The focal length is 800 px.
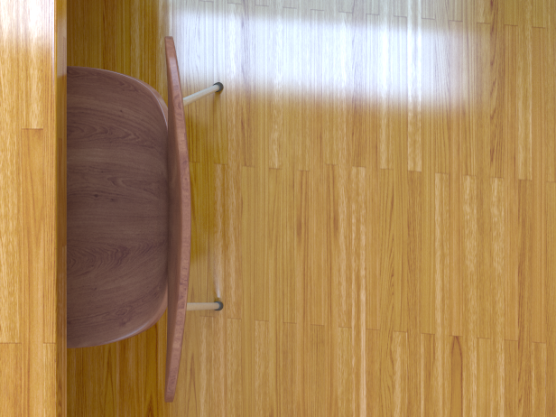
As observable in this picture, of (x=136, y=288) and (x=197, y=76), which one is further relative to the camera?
(x=197, y=76)

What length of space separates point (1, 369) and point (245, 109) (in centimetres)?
74

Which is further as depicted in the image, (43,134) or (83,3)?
(83,3)

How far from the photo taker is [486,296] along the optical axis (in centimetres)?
152

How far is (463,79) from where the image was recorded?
59.1 inches

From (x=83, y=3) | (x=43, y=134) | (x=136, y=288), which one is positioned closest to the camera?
(x=43, y=134)

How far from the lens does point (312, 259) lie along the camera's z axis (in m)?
1.51

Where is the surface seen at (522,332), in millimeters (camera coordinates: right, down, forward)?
(458, 232, 1527)

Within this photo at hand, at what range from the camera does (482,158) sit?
151cm

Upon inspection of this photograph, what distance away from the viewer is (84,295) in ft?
3.71

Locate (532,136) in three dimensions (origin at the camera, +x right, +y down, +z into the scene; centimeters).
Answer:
(48, -14, 151)

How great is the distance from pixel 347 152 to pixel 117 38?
483mm

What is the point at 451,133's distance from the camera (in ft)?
4.94

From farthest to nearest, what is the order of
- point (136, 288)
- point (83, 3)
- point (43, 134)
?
point (83, 3) > point (136, 288) > point (43, 134)

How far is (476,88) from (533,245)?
31 centimetres

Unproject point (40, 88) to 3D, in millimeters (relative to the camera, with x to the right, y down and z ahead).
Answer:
(-267, -135, 889)

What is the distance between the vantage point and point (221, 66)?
1.49 m

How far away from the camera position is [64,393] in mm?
946

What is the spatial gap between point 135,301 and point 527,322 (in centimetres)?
78

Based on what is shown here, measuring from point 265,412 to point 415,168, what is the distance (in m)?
0.54

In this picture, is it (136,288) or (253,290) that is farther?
(253,290)

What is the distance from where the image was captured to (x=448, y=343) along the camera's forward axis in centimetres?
153

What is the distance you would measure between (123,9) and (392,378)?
0.86 m
